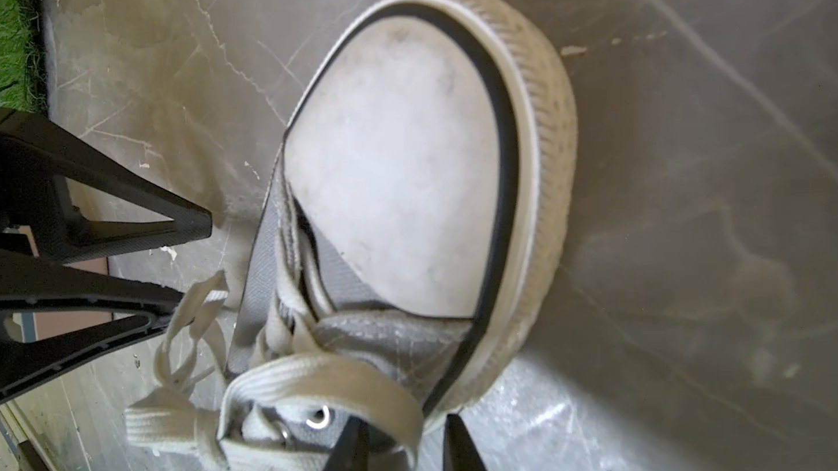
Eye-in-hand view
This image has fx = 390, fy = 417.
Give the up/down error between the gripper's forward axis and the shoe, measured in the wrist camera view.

The shoe is 4.6 cm up.

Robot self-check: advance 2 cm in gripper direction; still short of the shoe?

No.

